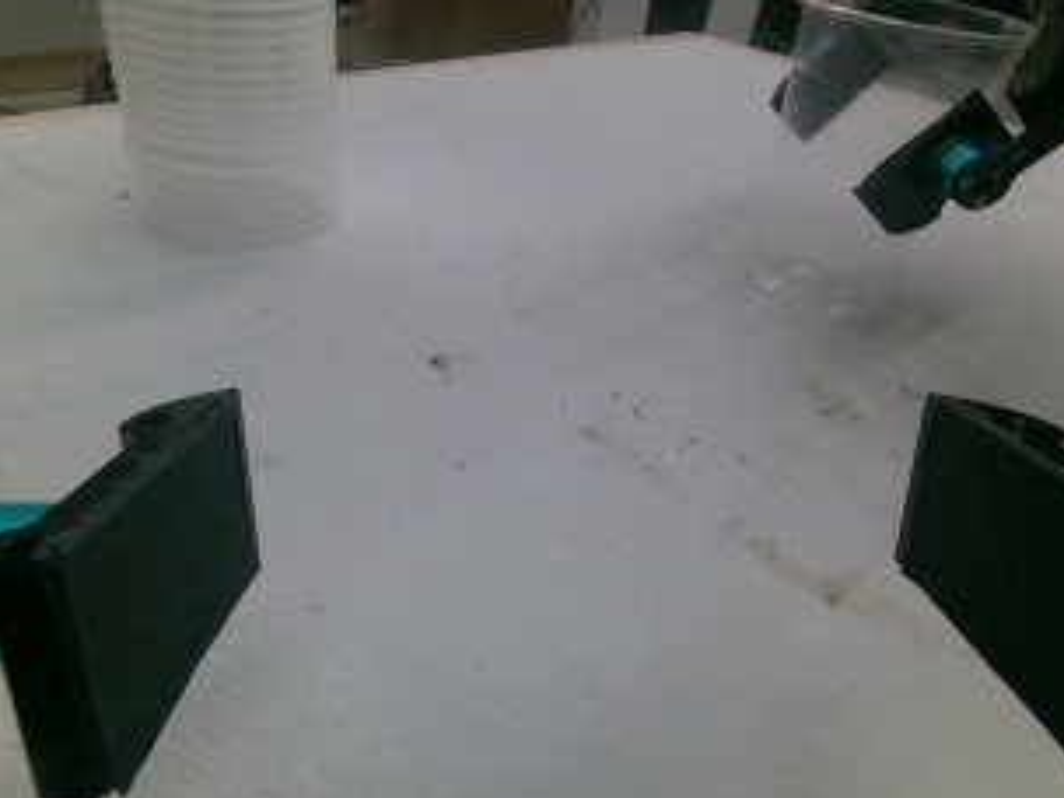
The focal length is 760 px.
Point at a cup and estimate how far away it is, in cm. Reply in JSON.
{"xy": [222, 61], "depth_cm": 22.3}
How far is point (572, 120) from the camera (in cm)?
41.6
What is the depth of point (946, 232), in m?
0.35
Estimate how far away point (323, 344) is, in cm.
22.5
